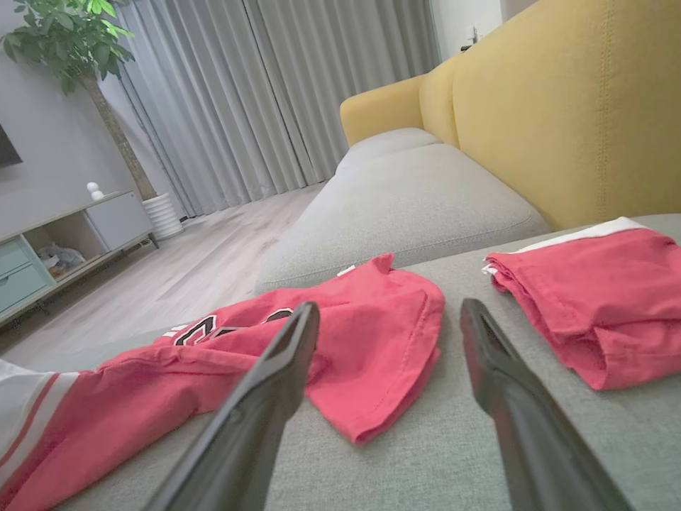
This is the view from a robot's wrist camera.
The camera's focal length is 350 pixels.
the yellow backrest at pixel (626, 106) camera distance (centimeters): 43.8
nearer the camera, the surface at (62, 149) or the surface at (648, 309): surface at (648, 309)
relative depth the surface at (373, 152) wrt the surface at (543, 145) (centimeters): 116.7
